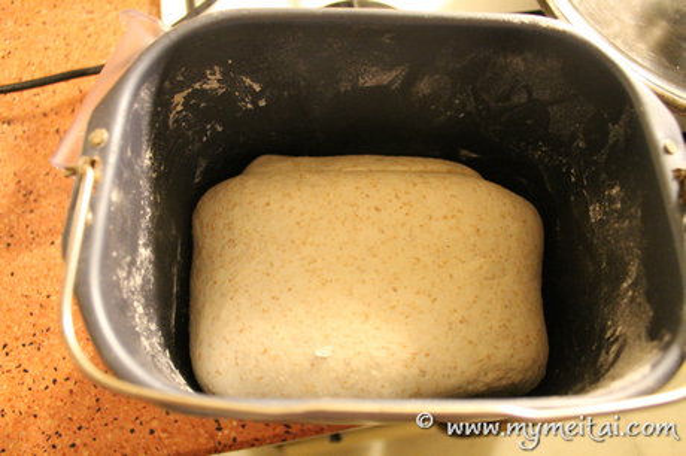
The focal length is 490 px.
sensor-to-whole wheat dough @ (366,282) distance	23.8 cm
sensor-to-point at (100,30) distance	33.4 cm
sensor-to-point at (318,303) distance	23.3 cm
